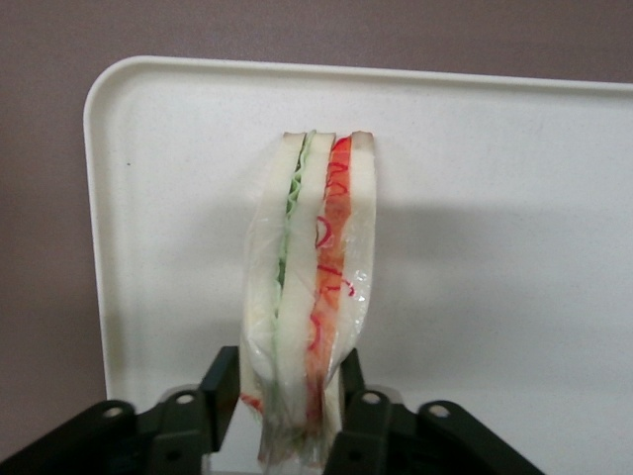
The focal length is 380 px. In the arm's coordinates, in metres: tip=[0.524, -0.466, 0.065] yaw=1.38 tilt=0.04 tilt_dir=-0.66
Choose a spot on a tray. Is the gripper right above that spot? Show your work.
Tray: at (501, 311)
Where the gripper would land: (290, 365)
Error right in the image ≈ 0.117 m
Error up in the image ≈ -0.001 m
Image right, in the arm's axes = (cos(yaw), sin(yaw)) = (cos(1.38), sin(1.38)) = (0.190, 0.982)
Image up, in the arm's axes = (-sin(yaw), cos(yaw)) = (-0.982, 0.190)
Move = error right × image right + error up × image up = 0.117 × (0.190, 0.982) + (-0.001) × (-0.982, 0.190) = (0.023, 0.115) m
Target = tip + move = (0.524, -0.466) + (0.023, 0.115) = (0.547, -0.351) m
Length of the move = √(0.023² + 0.115²) = 0.117 m
Lined up (within 0.02 m)? 0.117 ≥ 0.02, so no
